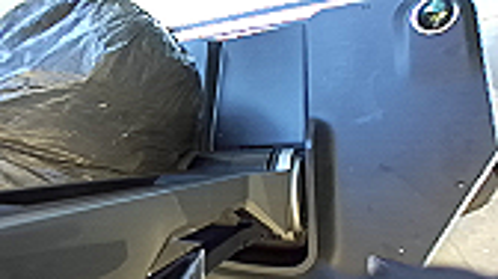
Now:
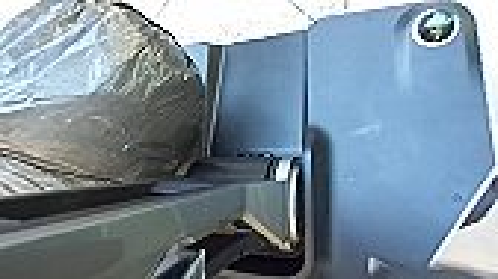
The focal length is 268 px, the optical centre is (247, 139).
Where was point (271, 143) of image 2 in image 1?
[272, 136]
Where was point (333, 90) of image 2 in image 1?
[333, 81]
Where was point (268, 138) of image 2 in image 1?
[269, 130]
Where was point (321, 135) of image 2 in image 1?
[322, 125]
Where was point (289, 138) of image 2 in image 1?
[289, 129]
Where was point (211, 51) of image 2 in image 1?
[211, 48]
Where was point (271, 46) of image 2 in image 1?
[270, 39]
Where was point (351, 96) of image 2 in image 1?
[351, 86]
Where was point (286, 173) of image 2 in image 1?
[287, 164]
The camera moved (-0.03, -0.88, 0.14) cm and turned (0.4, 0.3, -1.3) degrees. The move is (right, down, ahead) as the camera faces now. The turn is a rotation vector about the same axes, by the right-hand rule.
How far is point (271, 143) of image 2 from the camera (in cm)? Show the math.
Match in image 1: (272, 136)
Lens distortion: small
Corrected for the turn = (272, 136) rotated by (-0.4, -0.3, 1.3) degrees = (271, 138)
Parallax in y = 138 - 143 = -5 px, too small to triangulate
Depth by eye ≈ 48.0 cm
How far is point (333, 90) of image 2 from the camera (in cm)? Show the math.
Match in image 1: (333, 81)
Lens distortion: small
Corrected for the turn = (333, 81) rotated by (-0.4, -0.3, 1.3) degrees = (333, 85)
Parallax in y = 85 - 90 = -5 px, too small to triangulate
Depth by eye ≈ 42.9 cm
